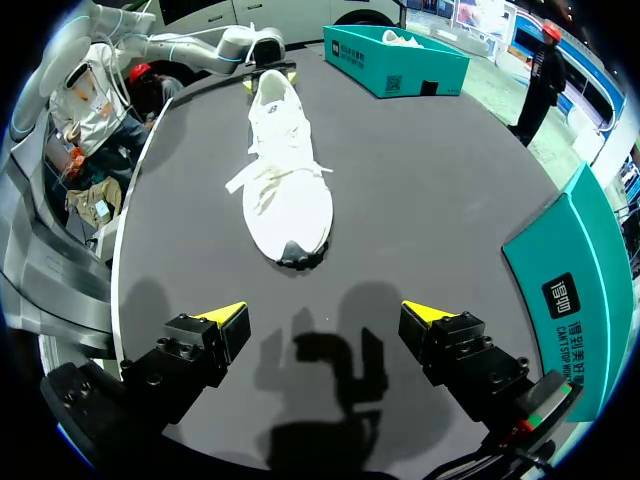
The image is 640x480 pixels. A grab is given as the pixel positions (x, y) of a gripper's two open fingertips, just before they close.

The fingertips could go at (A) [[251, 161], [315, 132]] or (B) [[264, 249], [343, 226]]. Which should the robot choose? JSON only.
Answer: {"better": "A", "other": "slips"}

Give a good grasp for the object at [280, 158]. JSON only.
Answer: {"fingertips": [[245, 152], [312, 131]]}

